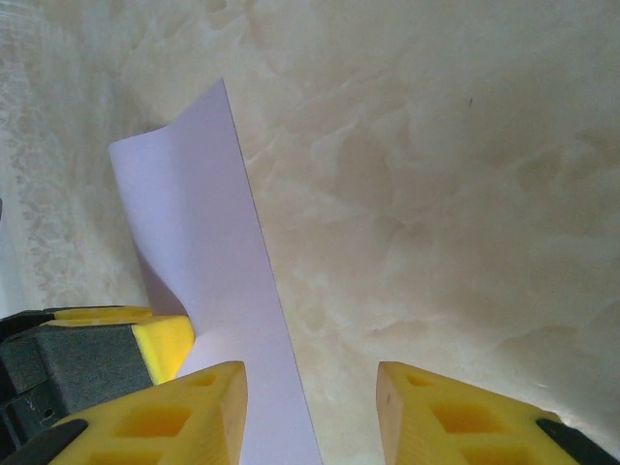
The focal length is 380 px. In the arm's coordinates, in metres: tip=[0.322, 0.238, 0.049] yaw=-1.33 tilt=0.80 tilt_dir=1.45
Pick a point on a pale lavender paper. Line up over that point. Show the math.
Pale lavender paper: at (181, 178)
Where the gripper would land: (397, 330)
Gap right in the picture: about -0.125 m
Gap up in the picture: about 0.045 m
Picture right, in the arm's axes = (cos(yaw), sin(yaw)) = (cos(-1.33), sin(-1.33)) = (0.238, -0.971)
Picture up, in the arm's axes = (-sin(yaw), cos(yaw)) = (0.971, 0.238)
Move = gap right * picture right + gap up * picture up = -0.125 * (0.238, -0.971) + 0.045 * (0.971, 0.238) = (0.014, 0.132) m
New position = tip + move = (0.322, 0.238) + (0.014, 0.132) = (0.336, 0.370) m
Length of the move = sqrt(0.014^2 + 0.132^2) = 0.133 m
Lined up to begin with (within 0.02 m)? 0.133 >= 0.02, so no
